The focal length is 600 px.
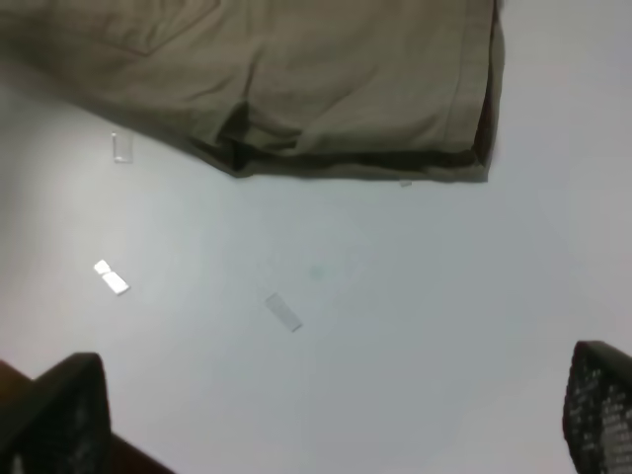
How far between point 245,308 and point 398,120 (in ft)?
0.589

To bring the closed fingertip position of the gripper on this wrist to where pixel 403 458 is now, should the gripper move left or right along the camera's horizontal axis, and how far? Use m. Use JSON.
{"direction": "right", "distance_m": 0.051}

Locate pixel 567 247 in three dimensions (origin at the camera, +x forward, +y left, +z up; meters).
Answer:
(0.450, -0.185, -0.007)

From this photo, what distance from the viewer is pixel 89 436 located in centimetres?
11.8

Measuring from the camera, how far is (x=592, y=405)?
0.114 m

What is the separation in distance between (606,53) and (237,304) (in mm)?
389

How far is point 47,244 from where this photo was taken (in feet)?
1.434

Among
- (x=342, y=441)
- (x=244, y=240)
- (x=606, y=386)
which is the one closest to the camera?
(x=606, y=386)

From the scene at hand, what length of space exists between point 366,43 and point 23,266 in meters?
0.321

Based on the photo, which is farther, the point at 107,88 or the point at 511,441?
the point at 107,88

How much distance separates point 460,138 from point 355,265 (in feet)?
0.403

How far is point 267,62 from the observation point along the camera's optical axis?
0.489m

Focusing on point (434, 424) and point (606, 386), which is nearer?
point (606, 386)

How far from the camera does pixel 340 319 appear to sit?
42.0cm

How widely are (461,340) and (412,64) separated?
0.231 meters

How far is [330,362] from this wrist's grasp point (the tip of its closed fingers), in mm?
292

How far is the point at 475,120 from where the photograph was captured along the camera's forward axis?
45.1 centimetres

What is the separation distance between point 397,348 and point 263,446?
110 mm

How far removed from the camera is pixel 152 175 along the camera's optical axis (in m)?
0.465

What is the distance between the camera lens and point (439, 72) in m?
0.493

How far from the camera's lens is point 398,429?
389mm

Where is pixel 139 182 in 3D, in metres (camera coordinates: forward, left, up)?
(0.462, 0.137, 0.042)

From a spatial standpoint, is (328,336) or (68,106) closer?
(328,336)

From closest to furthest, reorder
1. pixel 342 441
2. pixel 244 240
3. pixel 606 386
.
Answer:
pixel 606 386, pixel 342 441, pixel 244 240

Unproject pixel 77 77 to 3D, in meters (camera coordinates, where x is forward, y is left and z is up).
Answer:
(0.481, 0.190, 0.127)

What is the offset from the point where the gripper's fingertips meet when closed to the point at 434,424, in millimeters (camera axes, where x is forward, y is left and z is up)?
(271, -73, -91)

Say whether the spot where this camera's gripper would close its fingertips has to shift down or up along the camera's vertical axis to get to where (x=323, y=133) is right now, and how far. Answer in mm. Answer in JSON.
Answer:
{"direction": "up", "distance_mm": 106}
